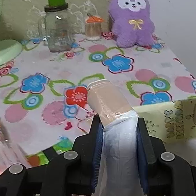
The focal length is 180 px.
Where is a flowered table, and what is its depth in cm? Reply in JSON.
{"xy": [45, 87], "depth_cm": 38.1}
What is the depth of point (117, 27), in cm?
53.7
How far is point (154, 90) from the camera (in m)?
0.382
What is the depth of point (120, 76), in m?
0.421
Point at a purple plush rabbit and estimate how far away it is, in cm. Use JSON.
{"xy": [133, 17], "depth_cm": 52.2}
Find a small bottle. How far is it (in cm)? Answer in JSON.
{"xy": [93, 26], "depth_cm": 55.9}
